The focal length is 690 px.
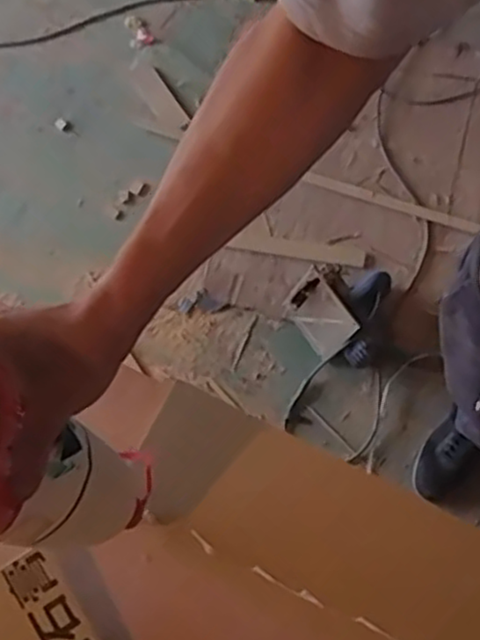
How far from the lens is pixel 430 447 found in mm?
1268

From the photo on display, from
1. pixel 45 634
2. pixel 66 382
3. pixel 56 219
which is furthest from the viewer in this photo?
pixel 56 219

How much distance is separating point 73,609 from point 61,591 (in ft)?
0.064

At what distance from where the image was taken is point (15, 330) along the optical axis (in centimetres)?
44.9

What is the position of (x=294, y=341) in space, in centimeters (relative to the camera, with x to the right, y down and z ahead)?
(11.5, 4.7, 142.9)

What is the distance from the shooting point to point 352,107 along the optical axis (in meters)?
0.478

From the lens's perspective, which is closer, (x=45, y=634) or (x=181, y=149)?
(x=181, y=149)

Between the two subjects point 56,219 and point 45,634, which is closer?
point 45,634

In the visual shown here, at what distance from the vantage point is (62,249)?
1.577m

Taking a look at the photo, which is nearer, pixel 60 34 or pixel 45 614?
pixel 45 614

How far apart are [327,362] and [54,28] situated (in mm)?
1050

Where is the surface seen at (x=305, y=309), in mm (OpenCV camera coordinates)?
(131, -19, 1369)

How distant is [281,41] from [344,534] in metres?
0.497

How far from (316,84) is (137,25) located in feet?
4.577

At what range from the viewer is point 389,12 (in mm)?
373

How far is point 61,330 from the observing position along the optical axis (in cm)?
45.5

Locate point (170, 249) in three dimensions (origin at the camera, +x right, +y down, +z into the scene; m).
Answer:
(-0.044, -0.045, 0.469)

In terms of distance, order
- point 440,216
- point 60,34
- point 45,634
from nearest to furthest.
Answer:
1. point 45,634
2. point 440,216
3. point 60,34

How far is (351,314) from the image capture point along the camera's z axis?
129.2 cm

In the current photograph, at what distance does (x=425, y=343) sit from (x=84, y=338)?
1.018 meters

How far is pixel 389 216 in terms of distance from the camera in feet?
4.776

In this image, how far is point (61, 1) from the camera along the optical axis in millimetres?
1785

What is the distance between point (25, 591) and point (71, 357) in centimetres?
28.0
